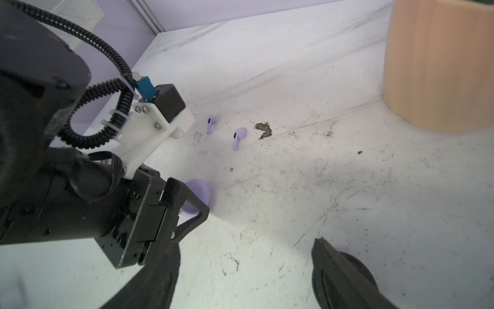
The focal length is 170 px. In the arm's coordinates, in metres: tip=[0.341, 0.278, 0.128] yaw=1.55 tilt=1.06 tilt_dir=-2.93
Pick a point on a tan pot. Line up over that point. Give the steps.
Tan pot: at (440, 45)
Where the gripper would land: (283, 254)
Offset right in the picture ~ 0.139 m
Offset up in the picture ~ 0.108 m
Picture right, in the arm's axes = (cos(yaw), sin(yaw)) = (cos(1.55), sin(1.55)) = (0.021, 1.000)
Picture up, in the arm's axes = (-sin(yaw), cos(yaw)) = (-1.000, 0.021)
Move = offset right * picture right + offset up * picture up = 0.139 * (0.021, 1.000) + 0.108 * (-1.000, 0.021) = (-0.105, 0.141) m
Goal = tip + move = (0.341, 0.278) + (-0.105, 0.141) = (0.236, 0.419) m
Distance to move = sqrt((-0.105)**2 + 0.141**2) = 0.176 m
Lined up before moving (within 0.02 m)? 0.176 >= 0.02, so no
